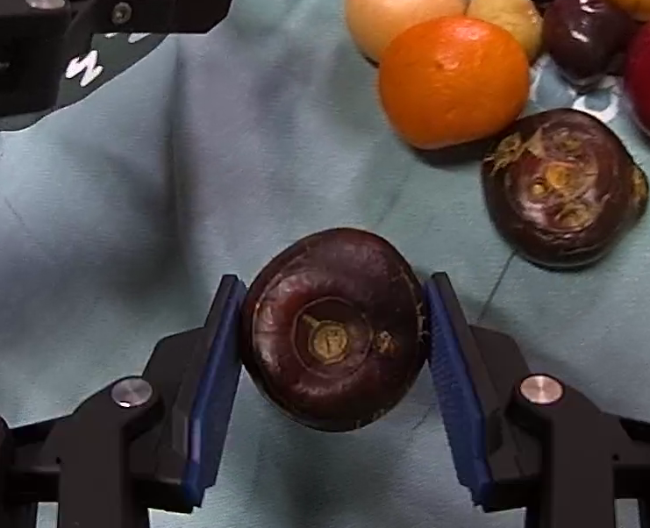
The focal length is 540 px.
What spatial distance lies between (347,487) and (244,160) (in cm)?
11.4

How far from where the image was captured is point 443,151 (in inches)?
6.53

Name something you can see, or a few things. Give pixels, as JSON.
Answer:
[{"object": "dark brown water chestnut", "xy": [561, 186]}]

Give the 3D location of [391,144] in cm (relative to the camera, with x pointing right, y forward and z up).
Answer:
(2.2, 17.2, 3.9)

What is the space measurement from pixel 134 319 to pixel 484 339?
130 mm

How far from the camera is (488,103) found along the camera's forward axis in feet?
0.43

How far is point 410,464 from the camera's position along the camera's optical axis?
14.6 cm

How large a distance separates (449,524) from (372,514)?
0.072 ft

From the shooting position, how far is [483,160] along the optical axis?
0.16 m

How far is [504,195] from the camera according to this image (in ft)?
0.45

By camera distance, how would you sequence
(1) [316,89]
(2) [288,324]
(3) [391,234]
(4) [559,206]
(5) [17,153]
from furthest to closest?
1. (5) [17,153]
2. (1) [316,89]
3. (3) [391,234]
4. (4) [559,206]
5. (2) [288,324]

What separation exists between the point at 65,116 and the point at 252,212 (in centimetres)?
11.7

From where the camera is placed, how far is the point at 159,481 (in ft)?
0.24

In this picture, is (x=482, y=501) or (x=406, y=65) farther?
(x=406, y=65)

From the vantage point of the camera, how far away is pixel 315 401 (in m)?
0.11

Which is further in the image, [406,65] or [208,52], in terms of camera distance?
[208,52]

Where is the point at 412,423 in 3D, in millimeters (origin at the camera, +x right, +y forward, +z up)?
(24, 148, -46)

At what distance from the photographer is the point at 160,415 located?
8.3cm
